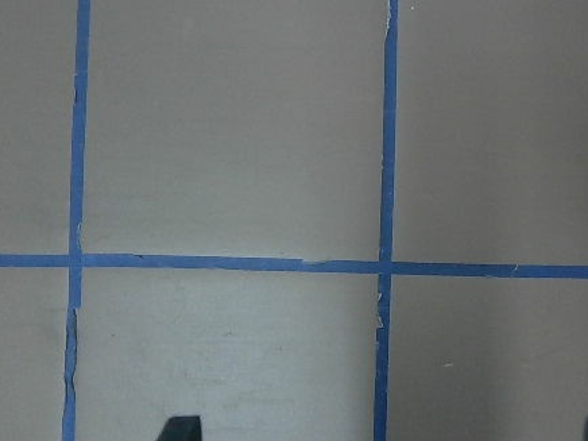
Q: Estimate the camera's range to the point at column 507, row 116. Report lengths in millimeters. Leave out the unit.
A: 471
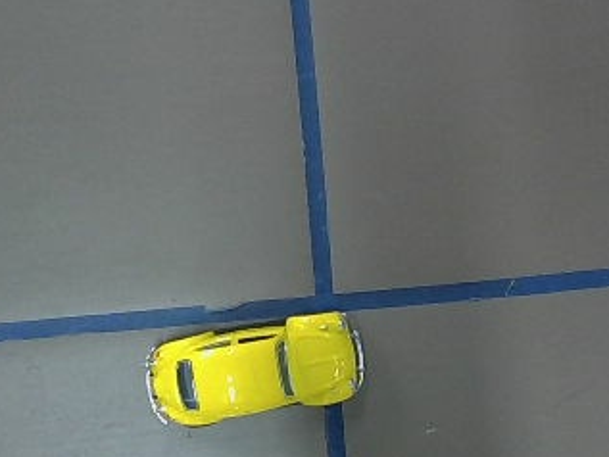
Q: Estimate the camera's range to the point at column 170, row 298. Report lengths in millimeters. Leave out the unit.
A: 474
